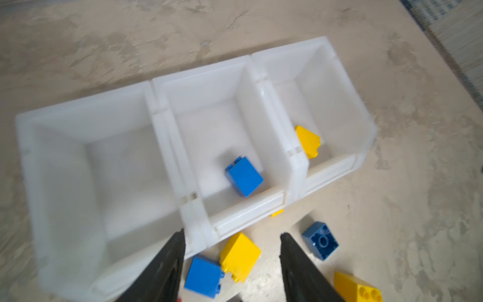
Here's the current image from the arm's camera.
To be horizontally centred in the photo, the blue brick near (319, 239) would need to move left.
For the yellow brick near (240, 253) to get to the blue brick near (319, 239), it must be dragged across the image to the right.
